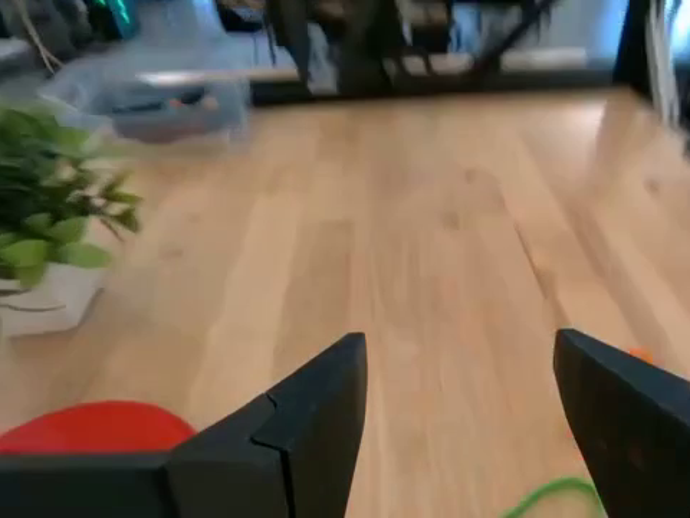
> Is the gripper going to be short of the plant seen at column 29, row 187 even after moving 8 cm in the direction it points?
Yes
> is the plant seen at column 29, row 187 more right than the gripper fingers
No
